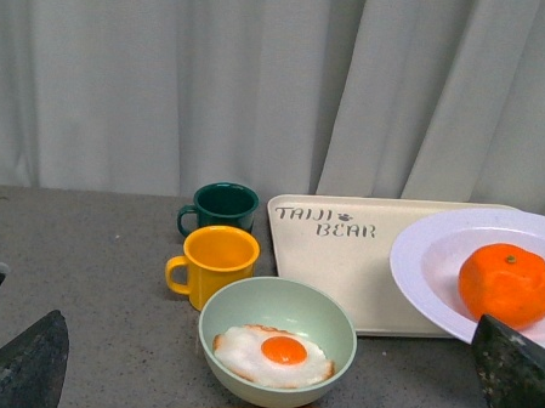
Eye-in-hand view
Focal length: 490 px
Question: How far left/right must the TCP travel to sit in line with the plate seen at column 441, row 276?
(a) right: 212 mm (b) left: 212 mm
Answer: a

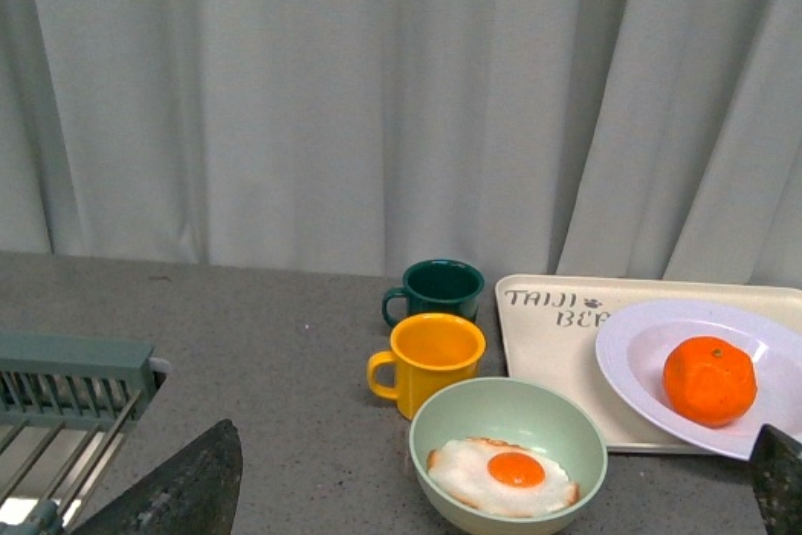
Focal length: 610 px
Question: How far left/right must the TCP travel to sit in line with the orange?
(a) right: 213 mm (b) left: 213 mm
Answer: a

